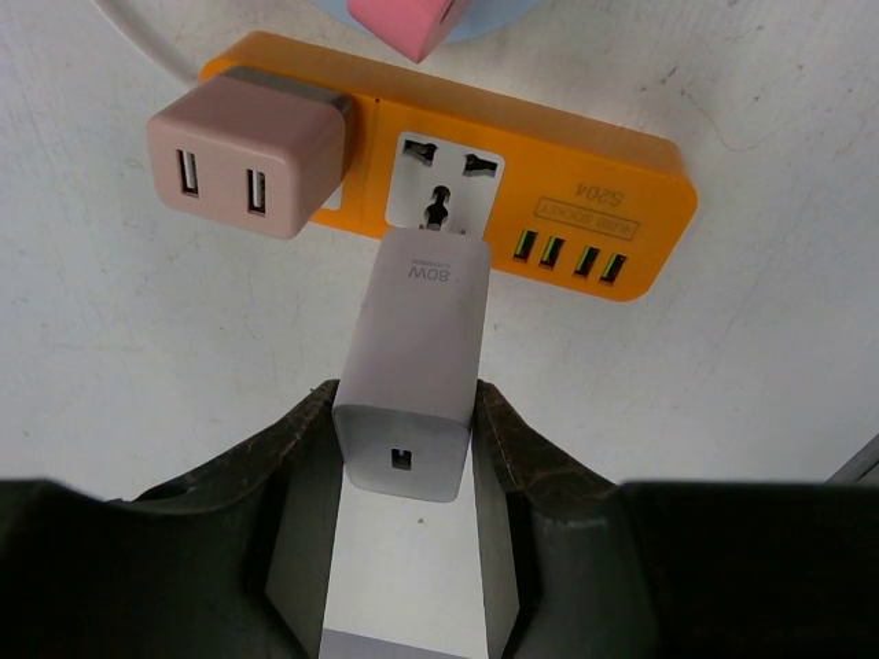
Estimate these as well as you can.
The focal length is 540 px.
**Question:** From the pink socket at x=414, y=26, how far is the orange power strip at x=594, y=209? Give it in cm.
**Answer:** 9 centimeters.

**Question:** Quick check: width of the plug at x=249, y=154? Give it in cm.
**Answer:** 5 centimeters.

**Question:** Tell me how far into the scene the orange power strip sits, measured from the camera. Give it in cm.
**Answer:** 17 centimeters.

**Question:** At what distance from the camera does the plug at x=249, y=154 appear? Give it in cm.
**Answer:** 13 centimeters.

